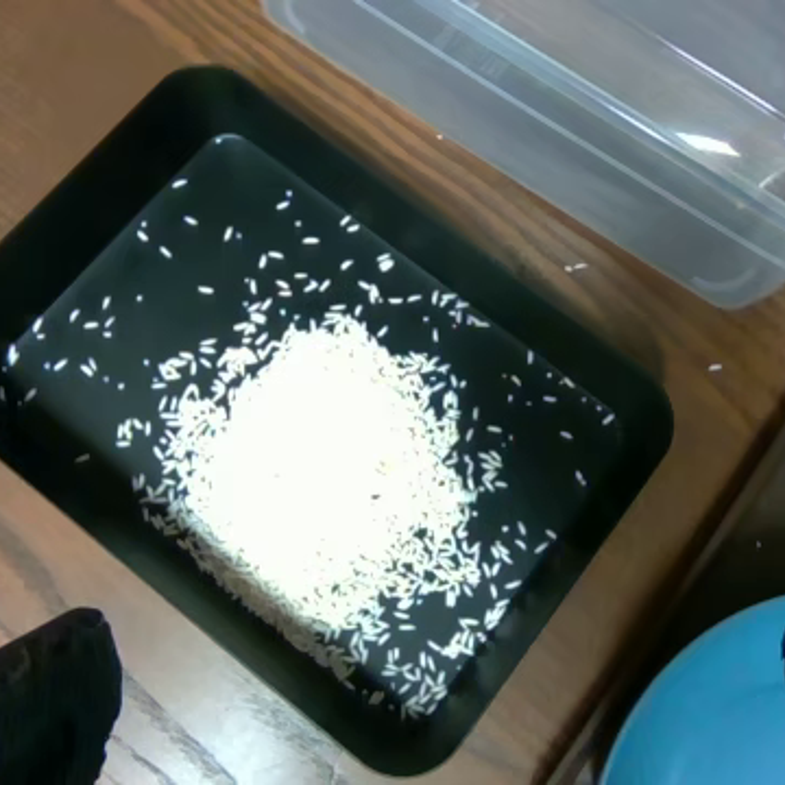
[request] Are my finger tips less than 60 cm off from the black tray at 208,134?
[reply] yes
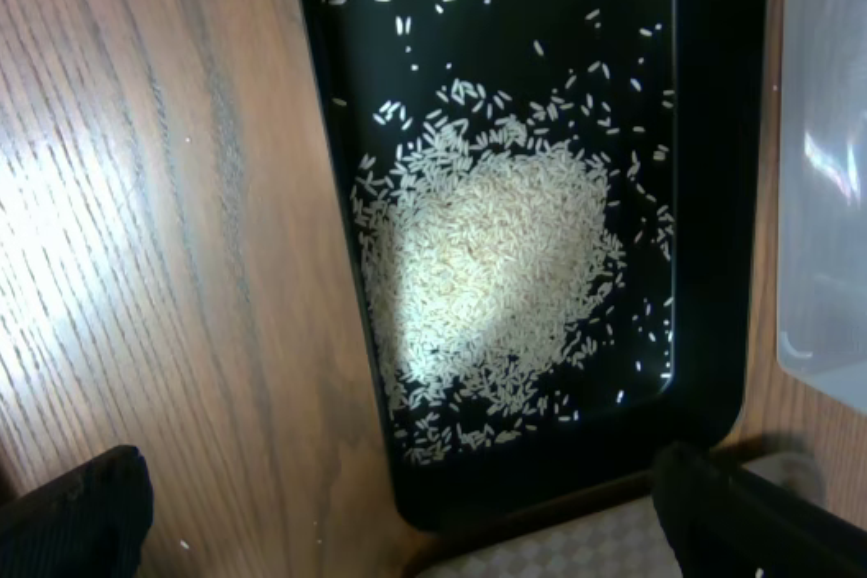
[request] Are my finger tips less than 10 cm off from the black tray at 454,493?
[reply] no
